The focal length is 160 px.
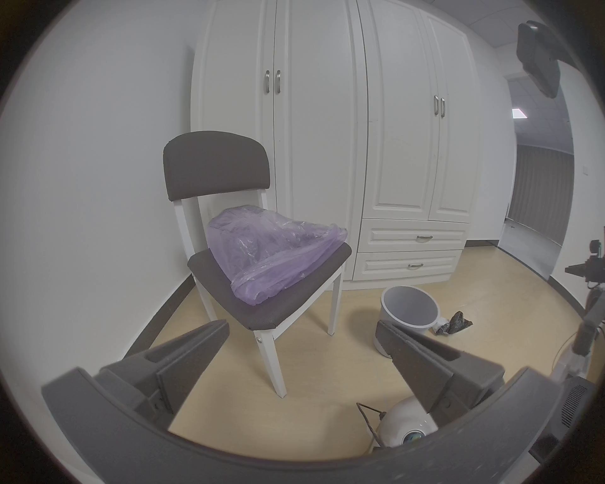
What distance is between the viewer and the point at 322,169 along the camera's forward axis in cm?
66.4

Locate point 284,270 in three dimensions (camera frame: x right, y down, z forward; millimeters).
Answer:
(-31, 48, 277)

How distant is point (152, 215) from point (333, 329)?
3.331 ft

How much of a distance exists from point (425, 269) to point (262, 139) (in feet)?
3.810

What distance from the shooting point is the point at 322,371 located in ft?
1.679

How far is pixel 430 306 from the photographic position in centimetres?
50.2

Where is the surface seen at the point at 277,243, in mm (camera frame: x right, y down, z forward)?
(-55, 2, 364)

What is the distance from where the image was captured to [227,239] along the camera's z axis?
0.957 ft

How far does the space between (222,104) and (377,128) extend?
0.682 metres

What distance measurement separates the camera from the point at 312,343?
2.057 ft

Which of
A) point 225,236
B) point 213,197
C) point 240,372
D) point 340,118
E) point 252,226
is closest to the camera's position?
point 225,236

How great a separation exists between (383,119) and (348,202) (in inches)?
16.16

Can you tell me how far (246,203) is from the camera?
71.9 cm

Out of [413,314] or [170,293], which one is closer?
[413,314]

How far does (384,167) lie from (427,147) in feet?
0.866

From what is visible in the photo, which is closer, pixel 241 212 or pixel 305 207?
pixel 241 212

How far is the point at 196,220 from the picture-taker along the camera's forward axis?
0.924 m

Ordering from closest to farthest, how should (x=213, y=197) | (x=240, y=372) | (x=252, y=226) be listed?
(x=252, y=226) < (x=240, y=372) < (x=213, y=197)

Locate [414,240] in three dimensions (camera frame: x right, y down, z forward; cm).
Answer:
(62.2, -1.0, 79.8)

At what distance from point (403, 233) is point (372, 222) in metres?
0.196

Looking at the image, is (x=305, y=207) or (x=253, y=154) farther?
(x=305, y=207)

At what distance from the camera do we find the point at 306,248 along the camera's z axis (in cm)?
33.4

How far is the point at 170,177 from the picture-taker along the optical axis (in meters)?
0.351
